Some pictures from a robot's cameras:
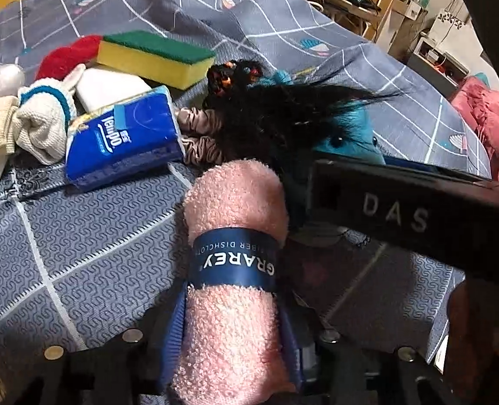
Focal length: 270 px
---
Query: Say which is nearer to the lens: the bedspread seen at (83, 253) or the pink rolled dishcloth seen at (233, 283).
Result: The pink rolled dishcloth.
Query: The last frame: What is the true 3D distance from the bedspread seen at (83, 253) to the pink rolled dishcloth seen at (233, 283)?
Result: 0.09 m.
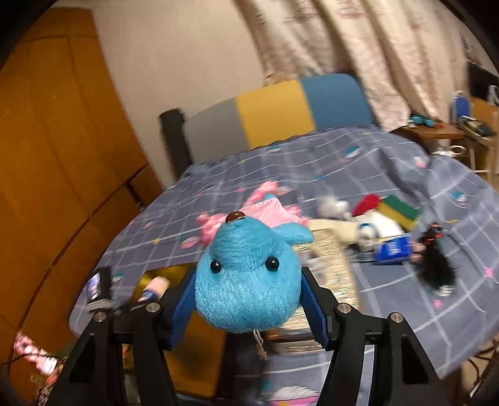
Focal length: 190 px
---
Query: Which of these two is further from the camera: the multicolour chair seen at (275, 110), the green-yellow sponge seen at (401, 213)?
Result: The multicolour chair.
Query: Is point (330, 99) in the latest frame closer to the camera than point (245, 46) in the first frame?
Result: No.
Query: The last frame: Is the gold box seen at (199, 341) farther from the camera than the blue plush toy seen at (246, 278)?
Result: Yes.
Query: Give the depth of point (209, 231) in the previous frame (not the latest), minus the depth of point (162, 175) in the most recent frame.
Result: -1.39 m.
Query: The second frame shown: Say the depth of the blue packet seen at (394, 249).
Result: 0.28 m.
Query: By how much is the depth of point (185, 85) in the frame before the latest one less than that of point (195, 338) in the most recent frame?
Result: 0.10 m.
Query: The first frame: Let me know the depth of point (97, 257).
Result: 0.13 m.
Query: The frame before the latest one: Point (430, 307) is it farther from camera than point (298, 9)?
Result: No.
